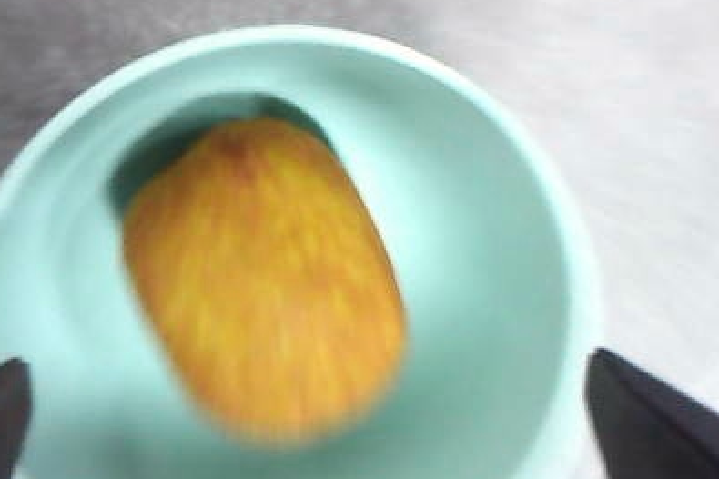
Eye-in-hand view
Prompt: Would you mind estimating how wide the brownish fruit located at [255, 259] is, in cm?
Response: 5.1cm

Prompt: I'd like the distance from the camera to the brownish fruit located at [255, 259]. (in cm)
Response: 16.6cm

